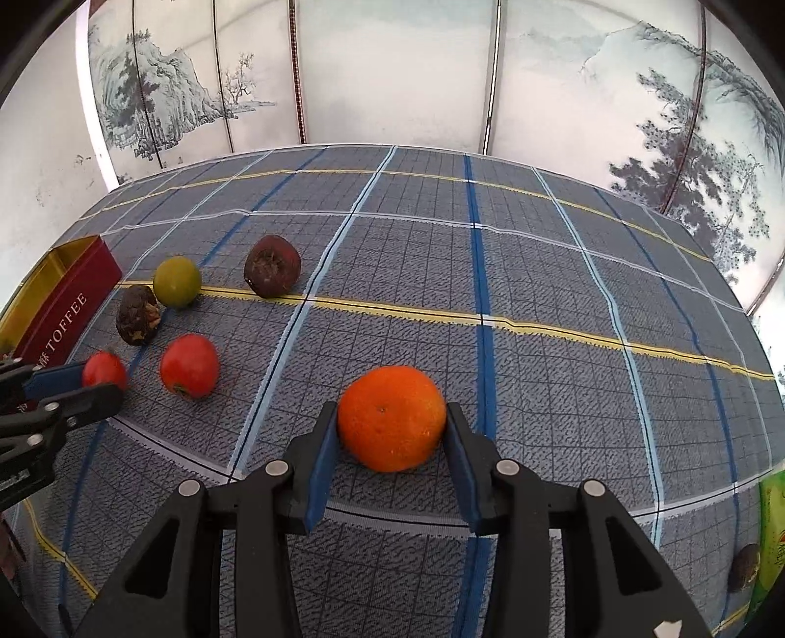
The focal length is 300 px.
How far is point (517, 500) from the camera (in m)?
0.061
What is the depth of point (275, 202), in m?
0.265
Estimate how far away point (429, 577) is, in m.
0.084
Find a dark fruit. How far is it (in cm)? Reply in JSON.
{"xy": [271, 273], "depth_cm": 16.4}
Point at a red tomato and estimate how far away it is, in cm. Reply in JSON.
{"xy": [189, 362], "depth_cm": 11.6}
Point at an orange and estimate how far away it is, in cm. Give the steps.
Position in the image: (393, 411)
Edges: (337, 419), (445, 419)
Span in pixels = 445 - 337 = 108 px
Physical span ≈ 3.9 cm
Depth = focal length * physical span / span in pixels = 300 * 3.9 / 108 = 10.8 cm
